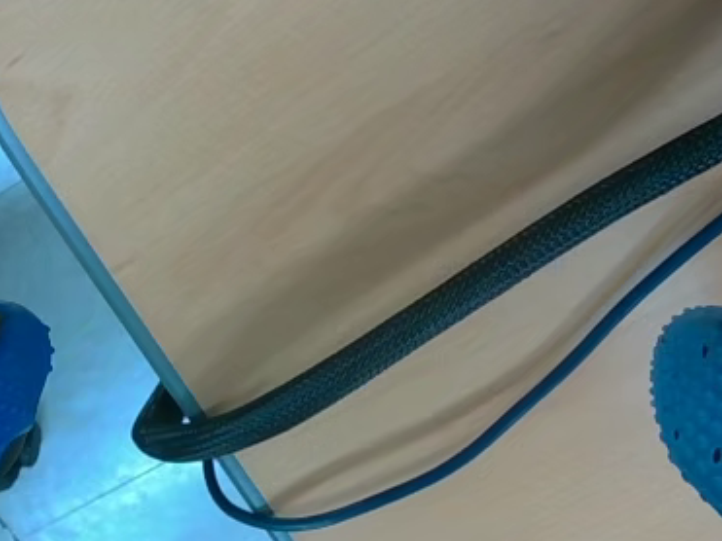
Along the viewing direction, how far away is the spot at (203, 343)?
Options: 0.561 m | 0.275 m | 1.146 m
0.275 m

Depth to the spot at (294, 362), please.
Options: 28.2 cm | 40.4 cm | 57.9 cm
28.2 cm

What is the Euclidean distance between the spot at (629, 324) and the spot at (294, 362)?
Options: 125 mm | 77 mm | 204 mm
125 mm

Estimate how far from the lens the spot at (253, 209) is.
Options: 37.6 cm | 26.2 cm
26.2 cm

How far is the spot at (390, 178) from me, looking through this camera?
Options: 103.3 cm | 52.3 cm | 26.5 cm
26.5 cm

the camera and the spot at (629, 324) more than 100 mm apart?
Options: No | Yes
Yes

